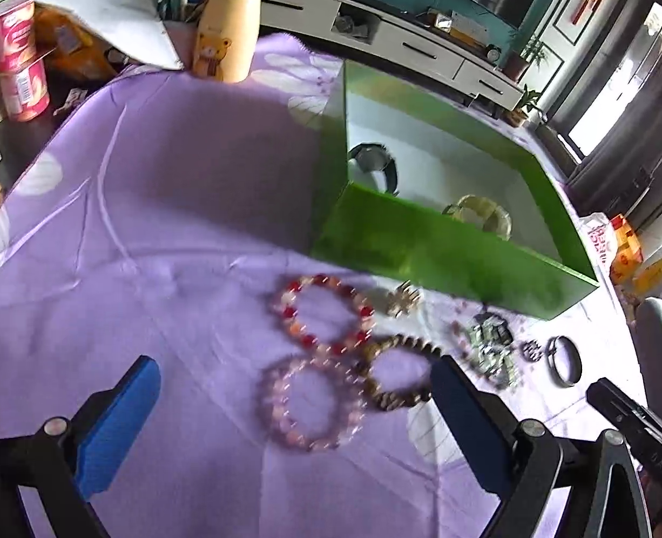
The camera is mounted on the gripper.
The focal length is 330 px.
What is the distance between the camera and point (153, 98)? 26.6 cm
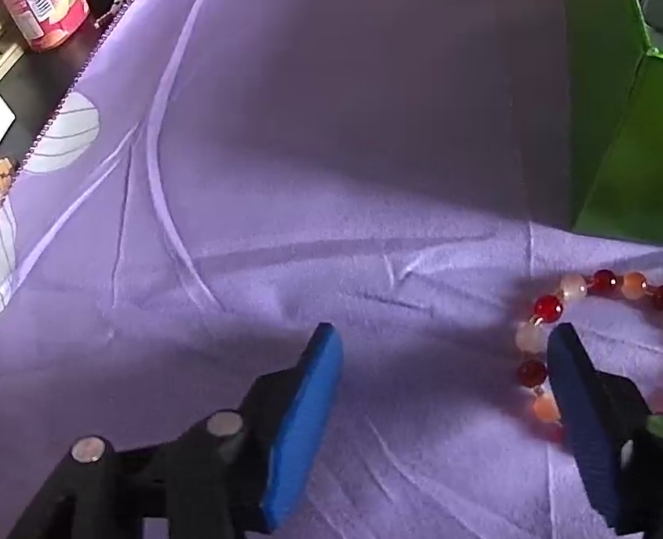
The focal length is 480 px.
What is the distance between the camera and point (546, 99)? 15.8 cm
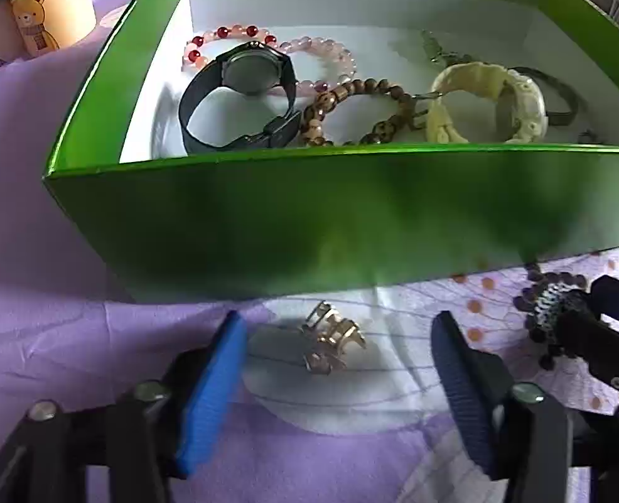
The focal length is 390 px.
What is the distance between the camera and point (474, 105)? 19.3 cm
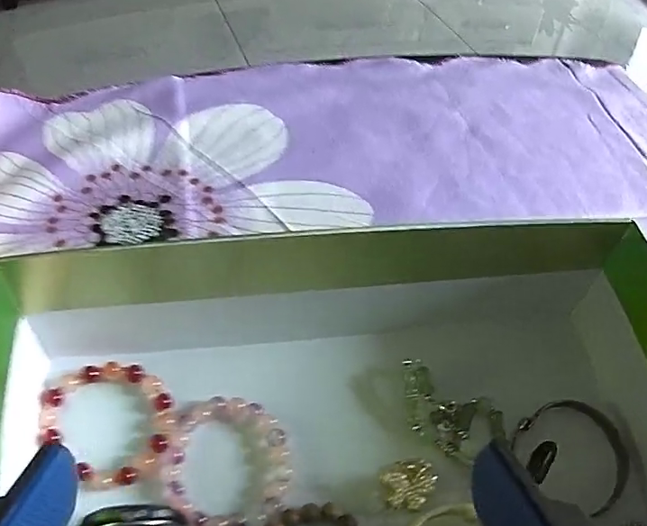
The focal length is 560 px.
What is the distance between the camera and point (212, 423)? 22.2 cm
